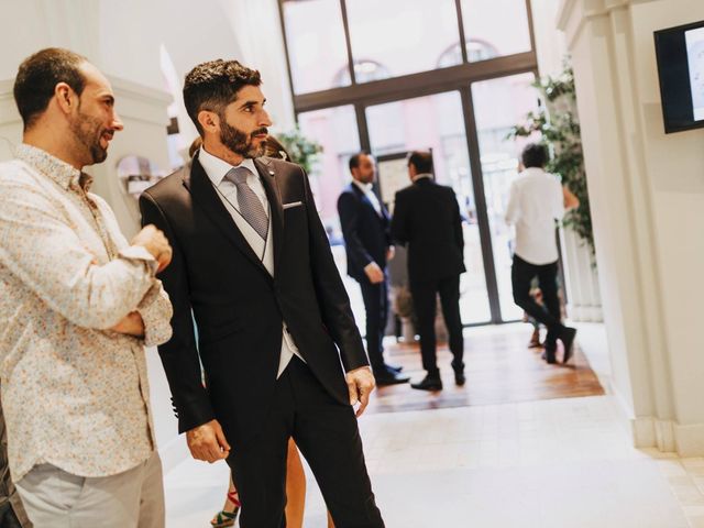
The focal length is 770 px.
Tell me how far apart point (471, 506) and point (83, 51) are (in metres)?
3.08

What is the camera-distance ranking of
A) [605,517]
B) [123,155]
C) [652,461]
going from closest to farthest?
[605,517], [652,461], [123,155]

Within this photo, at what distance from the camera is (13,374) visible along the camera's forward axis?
1480 millimetres

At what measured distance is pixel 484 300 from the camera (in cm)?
800

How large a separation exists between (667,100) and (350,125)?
5068 millimetres

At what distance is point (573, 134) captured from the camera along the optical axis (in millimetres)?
6668

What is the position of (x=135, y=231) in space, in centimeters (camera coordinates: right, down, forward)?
(-125, -19, 445)

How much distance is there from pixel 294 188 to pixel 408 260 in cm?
343

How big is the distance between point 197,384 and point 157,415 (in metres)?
2.60

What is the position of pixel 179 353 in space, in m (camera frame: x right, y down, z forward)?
(-0.42, 0.22, 1.87)

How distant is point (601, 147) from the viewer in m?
3.60

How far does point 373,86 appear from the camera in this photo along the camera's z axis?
26.2ft

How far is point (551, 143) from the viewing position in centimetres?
686

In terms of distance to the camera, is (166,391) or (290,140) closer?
(166,391)

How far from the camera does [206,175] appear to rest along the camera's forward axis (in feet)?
6.42

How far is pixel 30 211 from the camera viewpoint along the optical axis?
1432 millimetres

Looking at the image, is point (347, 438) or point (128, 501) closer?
point (128, 501)

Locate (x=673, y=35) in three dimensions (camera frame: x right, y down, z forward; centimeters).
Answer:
(137, -97, 326)

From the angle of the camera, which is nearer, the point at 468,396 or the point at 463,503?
the point at 463,503

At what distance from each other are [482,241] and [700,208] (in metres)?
4.49

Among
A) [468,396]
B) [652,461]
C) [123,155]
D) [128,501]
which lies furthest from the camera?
[468,396]

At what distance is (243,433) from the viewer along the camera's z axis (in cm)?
189

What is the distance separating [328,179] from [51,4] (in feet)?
14.3
